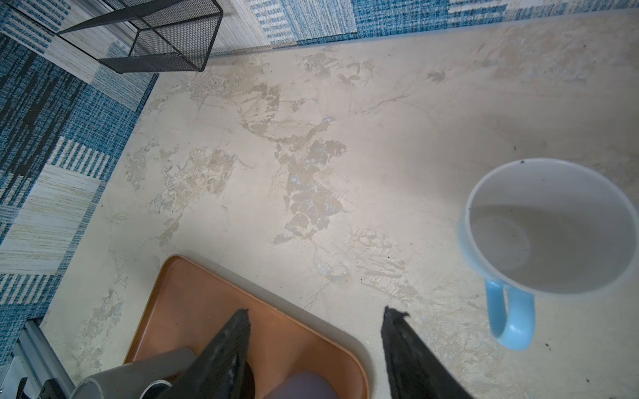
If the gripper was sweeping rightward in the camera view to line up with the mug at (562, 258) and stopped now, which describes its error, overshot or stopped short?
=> stopped short
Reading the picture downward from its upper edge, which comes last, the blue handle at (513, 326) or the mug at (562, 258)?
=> the blue handle
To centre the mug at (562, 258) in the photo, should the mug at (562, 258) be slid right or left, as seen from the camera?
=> left
